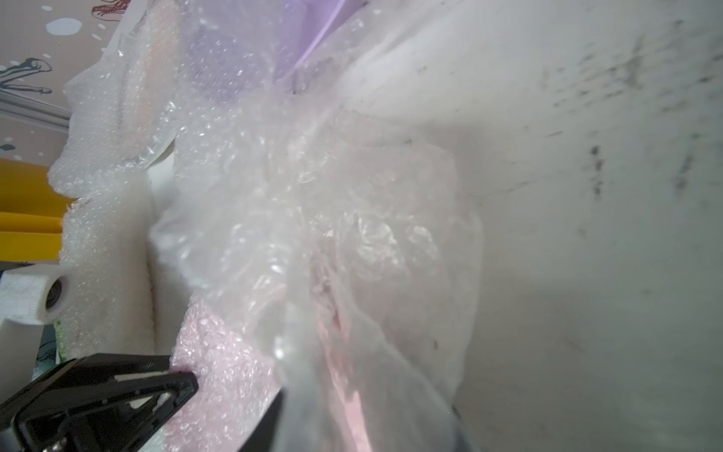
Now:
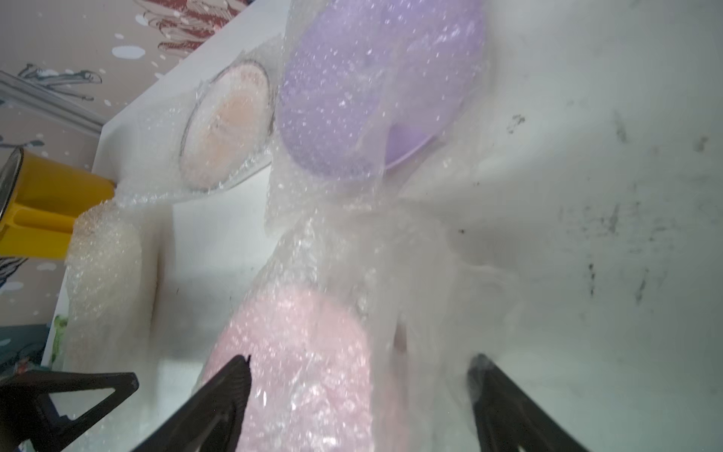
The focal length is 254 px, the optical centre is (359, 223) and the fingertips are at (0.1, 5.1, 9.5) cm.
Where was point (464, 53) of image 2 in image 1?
out of view
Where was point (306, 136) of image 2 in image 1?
[208, 58]
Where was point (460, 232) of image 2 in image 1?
[406, 143]
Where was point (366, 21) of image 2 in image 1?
out of view
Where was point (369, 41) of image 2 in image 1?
out of view
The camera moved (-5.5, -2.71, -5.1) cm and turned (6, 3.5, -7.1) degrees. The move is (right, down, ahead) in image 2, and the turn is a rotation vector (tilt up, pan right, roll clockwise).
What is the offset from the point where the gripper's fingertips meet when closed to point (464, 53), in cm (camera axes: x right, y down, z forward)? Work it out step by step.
In image 1: out of view, so can't triangulate
Depth ≈ 17.8 cm
Right of the camera ≈ 7.4 cm
Down from the camera ≈ -11.2 cm
From the fingertips = (right, down, depth) - fingertips = (7.4, -11.2, 17.8) - (0.1, 5.1, 9.5) = (7.3, -16.3, 8.3) cm
Would closing now pinch that exact spot? no
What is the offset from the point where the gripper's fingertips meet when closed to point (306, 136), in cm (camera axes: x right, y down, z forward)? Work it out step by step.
In image 1: (208, 58)
Lens distortion: small
With the camera's turn undone = (208, 58) rotated by (-6, -3.5, 7.1) degrees = (217, 71)
Parallax in x = 217 - 306 = -89 px
Pixels from centre = 217 - 359 = -142 px
Depth = (focal length * move right - pixels from centre * move ahead) / parallax = (254 * (-5.5) - (-142) * (-5.1)) / (-89) = (-1397 - 724.2) / (-89) = -2121.2 / (-89) = 23.8 cm
Right of the camera ≈ -5.0 cm
Down from the camera ≈ -7.6 cm
From the fingertips = (right, down, depth) - fingertips = (-5.0, -7.6, 23.8) - (0.1, 5.1, 9.5) = (-5.1, -12.7, 14.3) cm
Would closing now pinch that exact spot? no
